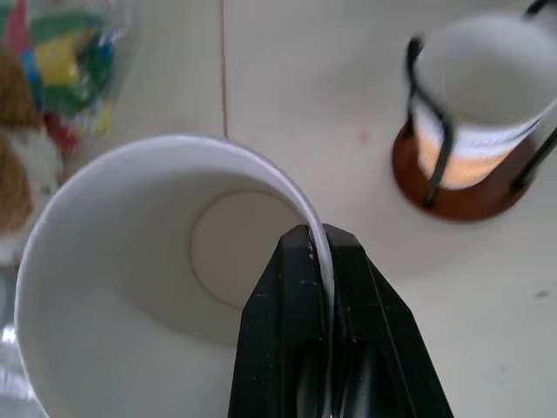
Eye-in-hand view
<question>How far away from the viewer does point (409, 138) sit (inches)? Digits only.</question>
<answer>10.9</answer>
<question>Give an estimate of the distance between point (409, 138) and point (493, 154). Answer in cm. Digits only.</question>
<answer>8.9</answer>
